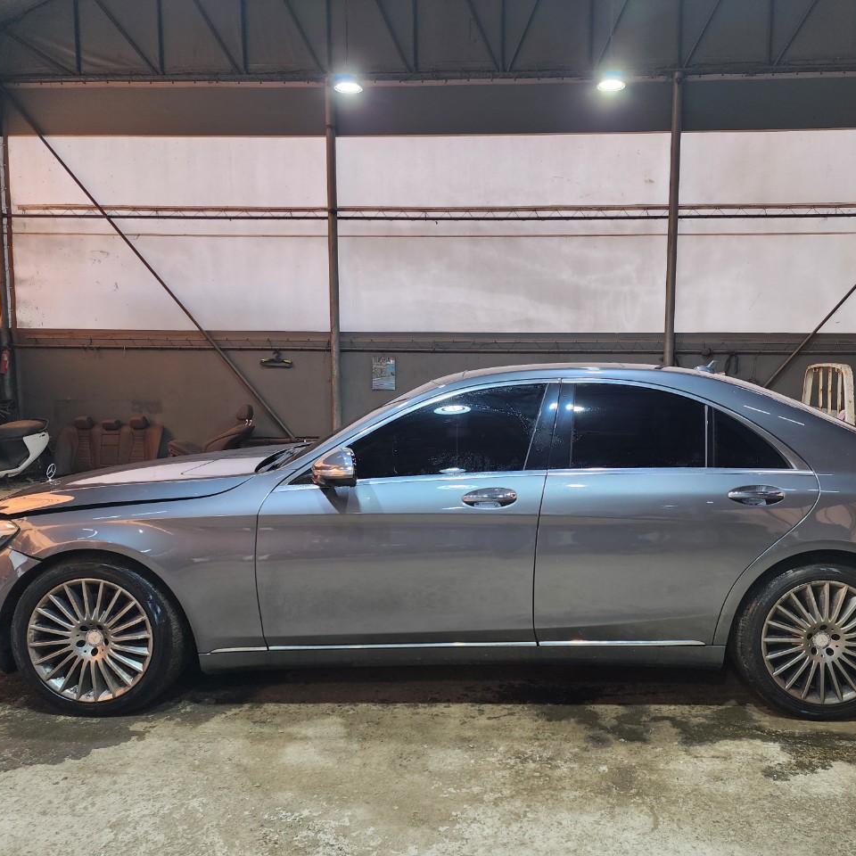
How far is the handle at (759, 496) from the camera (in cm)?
304.7
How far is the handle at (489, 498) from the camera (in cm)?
306.0
